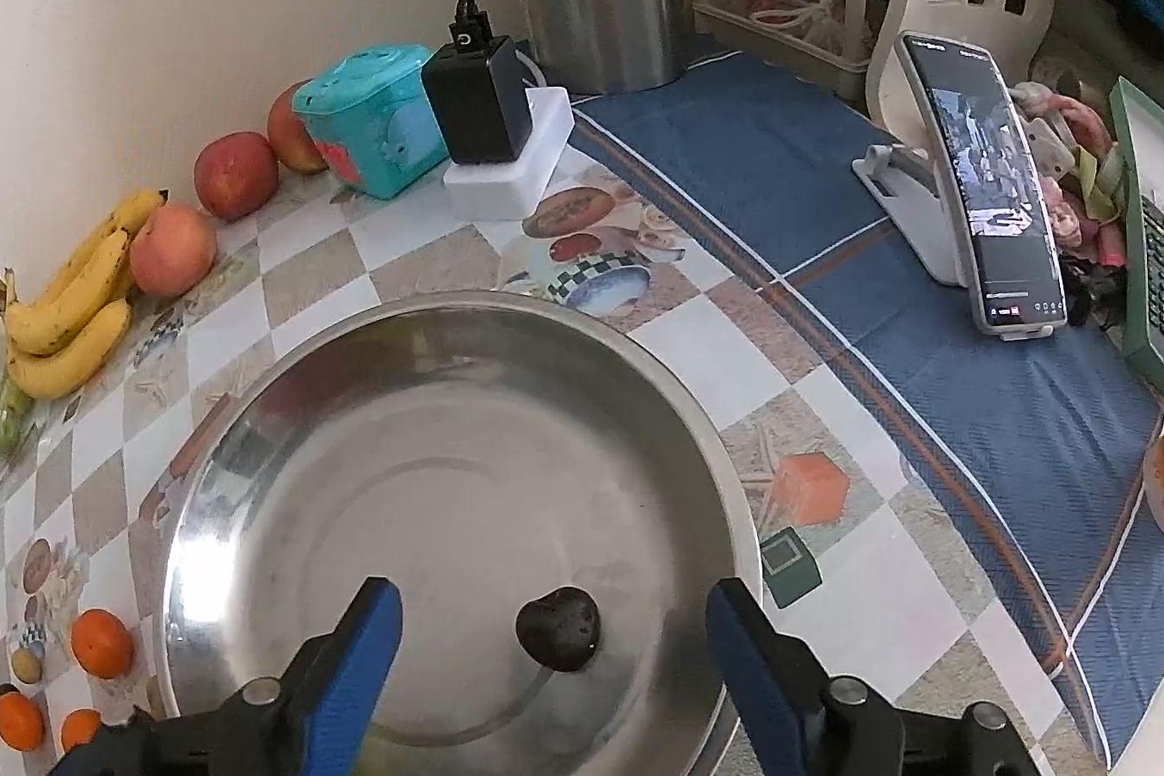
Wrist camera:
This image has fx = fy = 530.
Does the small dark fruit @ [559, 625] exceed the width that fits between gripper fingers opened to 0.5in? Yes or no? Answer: yes
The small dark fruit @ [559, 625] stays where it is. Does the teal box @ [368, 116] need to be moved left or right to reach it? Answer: right
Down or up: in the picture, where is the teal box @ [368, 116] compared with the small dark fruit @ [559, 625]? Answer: up
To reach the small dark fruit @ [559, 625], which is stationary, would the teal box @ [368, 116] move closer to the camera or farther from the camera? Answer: closer
